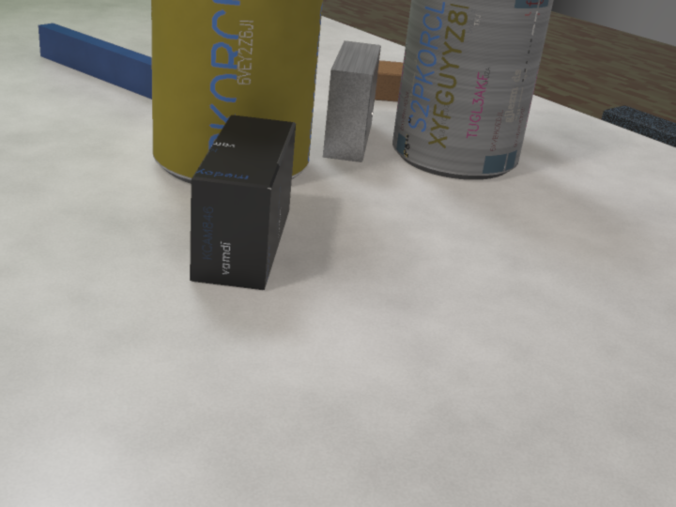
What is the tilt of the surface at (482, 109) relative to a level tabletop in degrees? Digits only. 90
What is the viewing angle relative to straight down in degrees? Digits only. 62
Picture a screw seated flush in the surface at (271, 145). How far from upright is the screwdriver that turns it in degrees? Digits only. 0
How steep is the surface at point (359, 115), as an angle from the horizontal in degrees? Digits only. 90
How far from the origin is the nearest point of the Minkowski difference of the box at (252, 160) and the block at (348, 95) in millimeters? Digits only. 69
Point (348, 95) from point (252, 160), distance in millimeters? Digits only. 118
